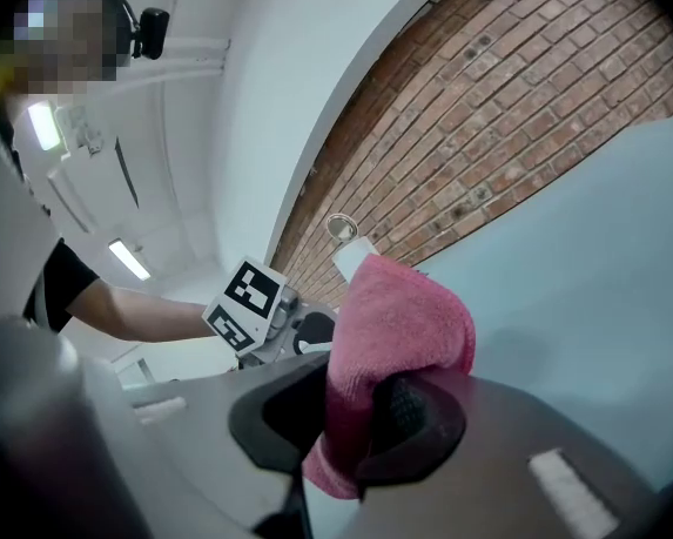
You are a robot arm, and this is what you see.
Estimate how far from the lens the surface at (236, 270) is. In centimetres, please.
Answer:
Estimated at 17.9 cm.
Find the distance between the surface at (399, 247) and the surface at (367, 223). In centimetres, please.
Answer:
It's about 17.9 cm.
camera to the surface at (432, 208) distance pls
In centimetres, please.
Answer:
It's about 53.1 cm away.
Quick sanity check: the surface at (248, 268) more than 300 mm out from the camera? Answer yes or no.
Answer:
No.
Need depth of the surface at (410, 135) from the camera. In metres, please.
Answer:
The depth is 0.469 m.
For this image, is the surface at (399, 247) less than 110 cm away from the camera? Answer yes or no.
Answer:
Yes.
